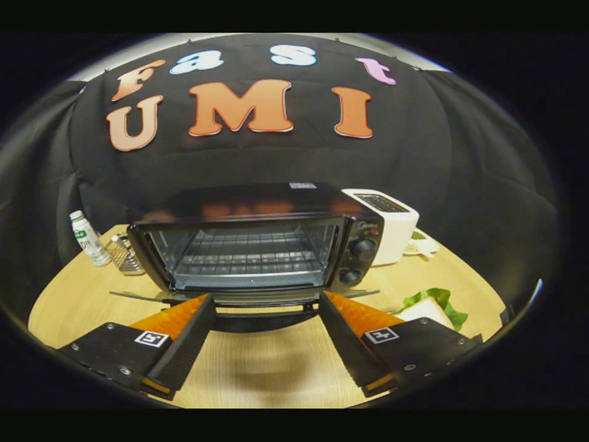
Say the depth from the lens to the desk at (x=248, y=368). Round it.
20 cm
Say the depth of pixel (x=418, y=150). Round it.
74 cm
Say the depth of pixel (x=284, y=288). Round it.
32 cm
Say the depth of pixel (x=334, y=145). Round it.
69 cm
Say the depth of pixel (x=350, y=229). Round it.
25 cm
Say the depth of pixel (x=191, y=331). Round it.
8 cm
